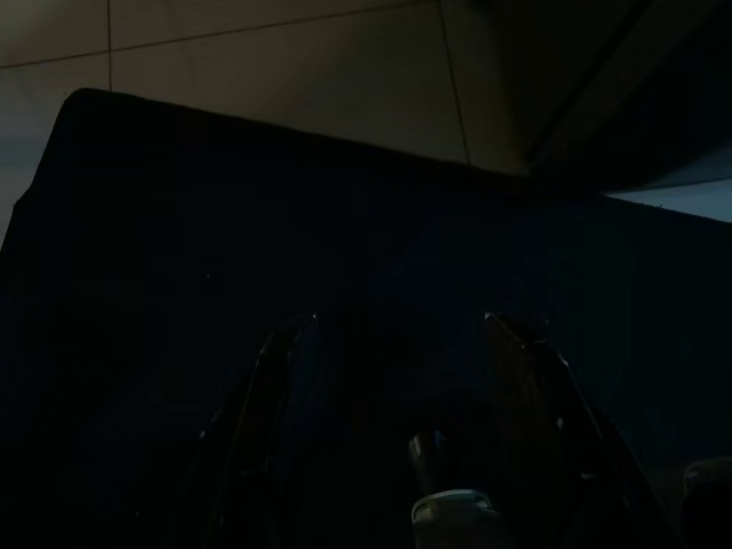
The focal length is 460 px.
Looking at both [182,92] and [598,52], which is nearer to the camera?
[598,52]

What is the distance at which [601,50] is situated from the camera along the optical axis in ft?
1.526

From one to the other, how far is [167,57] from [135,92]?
87mm

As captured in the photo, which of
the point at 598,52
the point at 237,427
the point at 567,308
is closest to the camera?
the point at 237,427

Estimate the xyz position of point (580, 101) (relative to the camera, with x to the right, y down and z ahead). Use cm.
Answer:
(25.0, -20.2, 52.9)

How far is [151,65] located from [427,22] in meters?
0.512

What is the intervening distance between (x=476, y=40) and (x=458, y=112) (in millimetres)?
144

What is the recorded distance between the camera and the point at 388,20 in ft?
2.719

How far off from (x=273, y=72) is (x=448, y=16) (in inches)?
13.05

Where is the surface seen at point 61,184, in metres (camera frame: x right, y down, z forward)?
(-0.544, -0.160, 0.808)

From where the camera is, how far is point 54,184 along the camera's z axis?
2.654 feet

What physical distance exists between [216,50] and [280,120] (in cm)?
19.1

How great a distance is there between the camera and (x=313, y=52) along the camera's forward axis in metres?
0.829

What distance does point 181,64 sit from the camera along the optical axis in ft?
2.743

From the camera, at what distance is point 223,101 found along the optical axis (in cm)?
82.0

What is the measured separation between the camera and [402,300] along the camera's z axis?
0.715m

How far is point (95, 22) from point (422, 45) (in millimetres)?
620

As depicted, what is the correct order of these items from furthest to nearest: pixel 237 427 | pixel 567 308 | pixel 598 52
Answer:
pixel 567 308
pixel 598 52
pixel 237 427

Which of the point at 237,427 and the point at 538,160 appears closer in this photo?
the point at 237,427

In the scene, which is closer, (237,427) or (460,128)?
(237,427)

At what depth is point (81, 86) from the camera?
2.755 ft

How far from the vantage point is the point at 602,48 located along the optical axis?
46.2 centimetres

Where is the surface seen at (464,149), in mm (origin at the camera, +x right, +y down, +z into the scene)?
(166, -210, 765)
